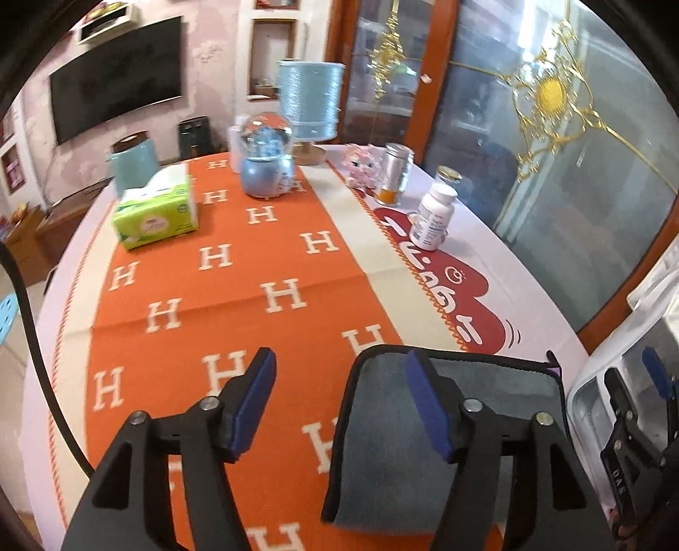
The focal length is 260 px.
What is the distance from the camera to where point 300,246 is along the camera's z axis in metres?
0.362

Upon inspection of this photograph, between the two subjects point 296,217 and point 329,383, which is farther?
point 296,217

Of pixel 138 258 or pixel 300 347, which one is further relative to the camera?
pixel 138 258

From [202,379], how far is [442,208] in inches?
14.45

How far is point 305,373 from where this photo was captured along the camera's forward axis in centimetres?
24.1

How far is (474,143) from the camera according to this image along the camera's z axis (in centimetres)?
48.3

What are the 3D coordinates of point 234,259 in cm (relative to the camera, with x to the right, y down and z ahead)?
(-13.9, -3.8, 33.0)

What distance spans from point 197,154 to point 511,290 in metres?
1.757

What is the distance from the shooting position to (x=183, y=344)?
0.239 meters

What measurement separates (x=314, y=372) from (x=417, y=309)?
0.148 meters

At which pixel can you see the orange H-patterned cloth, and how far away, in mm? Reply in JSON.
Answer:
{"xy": [220, 304], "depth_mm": 279}

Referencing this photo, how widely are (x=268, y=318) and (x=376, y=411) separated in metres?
0.150

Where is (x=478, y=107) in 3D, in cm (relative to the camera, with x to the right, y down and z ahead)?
(32.3, -41.3, 42.6)

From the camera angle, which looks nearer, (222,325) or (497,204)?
(222,325)

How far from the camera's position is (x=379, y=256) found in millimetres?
367

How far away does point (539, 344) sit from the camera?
0.965 ft

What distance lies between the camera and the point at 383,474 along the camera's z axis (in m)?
0.167

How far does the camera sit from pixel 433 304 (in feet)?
1.044
